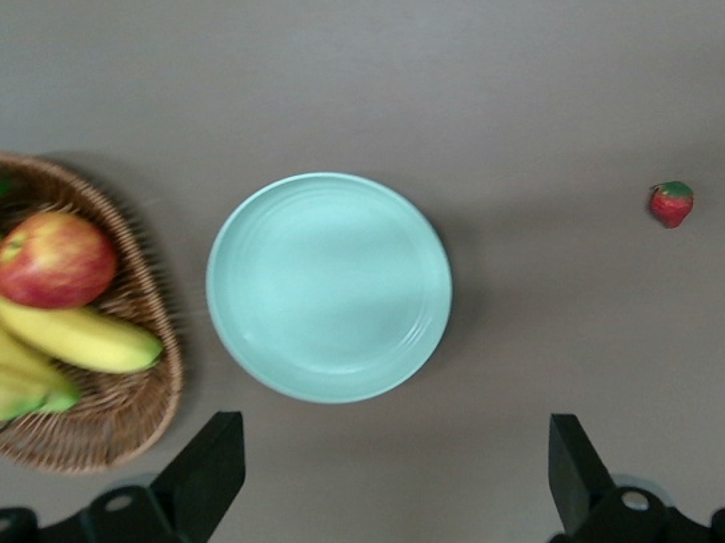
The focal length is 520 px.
In this wrist-cam shot, is the wicker basket seen at x=95, y=423 right of the fingers? (yes/no)

no

Does the TCP fall short of the wicker basket seen at x=95, y=423 after 0.1 m along its heading? (yes/no)

yes

How big a vertical shift, in the gripper's frame, aims the gripper at the wicker basket seen at x=95, y=423?

Estimate: 0.139 m down.

